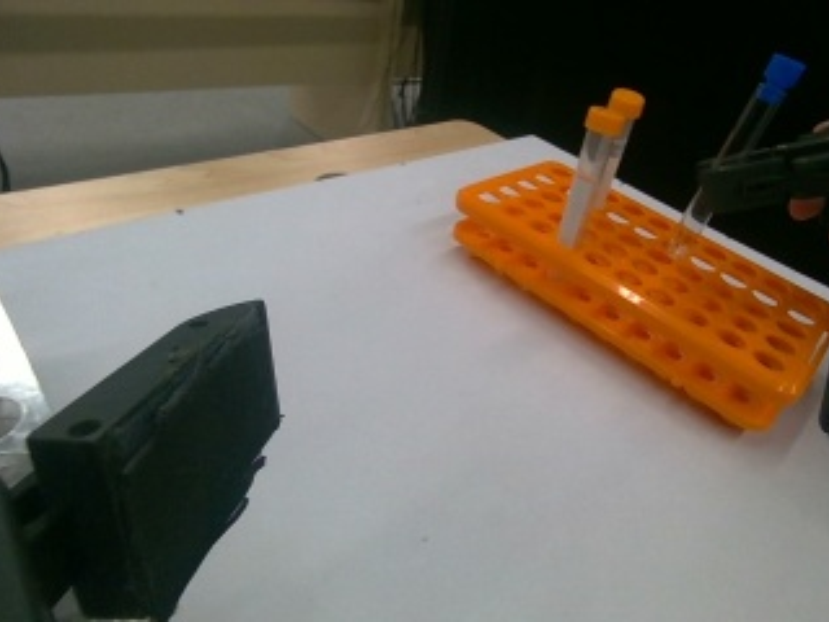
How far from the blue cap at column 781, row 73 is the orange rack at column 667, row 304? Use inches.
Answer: ~5.3 in.
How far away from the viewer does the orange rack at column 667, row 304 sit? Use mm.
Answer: ~335 mm.
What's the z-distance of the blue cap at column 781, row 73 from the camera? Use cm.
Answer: ~28.7 cm.
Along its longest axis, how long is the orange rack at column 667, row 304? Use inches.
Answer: ~9.4 in.
